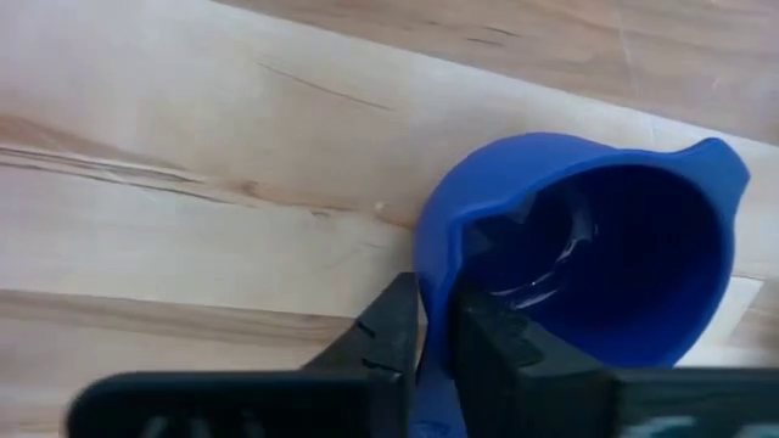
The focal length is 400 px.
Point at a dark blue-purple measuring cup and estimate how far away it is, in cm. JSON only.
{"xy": [579, 225], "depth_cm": 13.3}
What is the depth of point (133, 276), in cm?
11.8
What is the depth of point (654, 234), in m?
0.113
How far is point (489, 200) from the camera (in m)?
0.081
